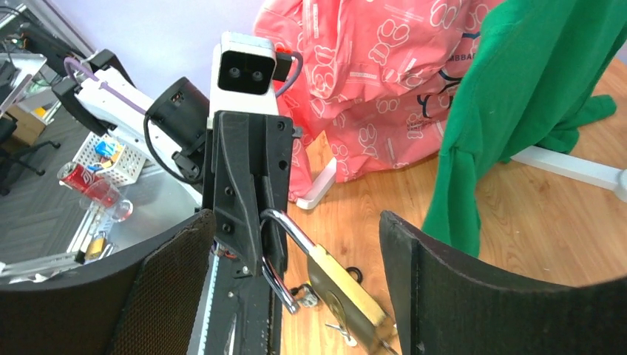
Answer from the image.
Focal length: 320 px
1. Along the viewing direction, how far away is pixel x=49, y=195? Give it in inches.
About 105.7 in.
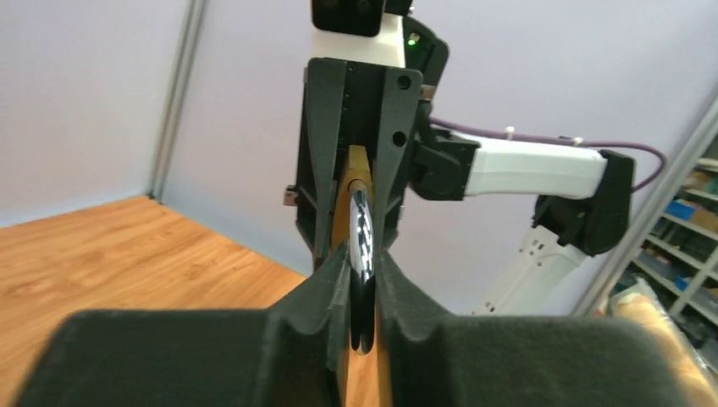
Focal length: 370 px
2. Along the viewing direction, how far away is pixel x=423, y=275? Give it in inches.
About 33.1 in.
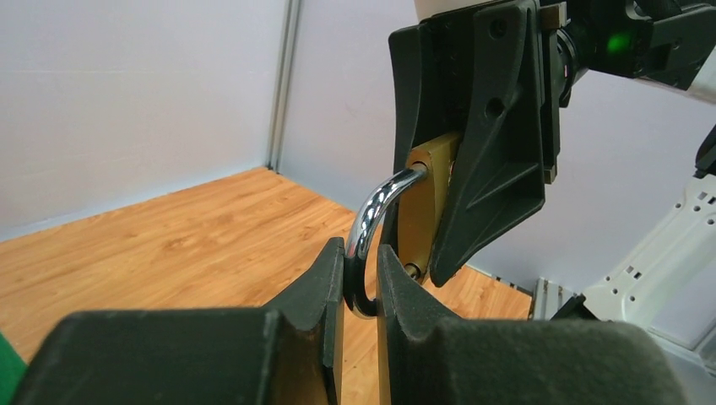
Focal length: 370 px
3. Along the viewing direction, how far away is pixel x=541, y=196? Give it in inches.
About 7.3 in.
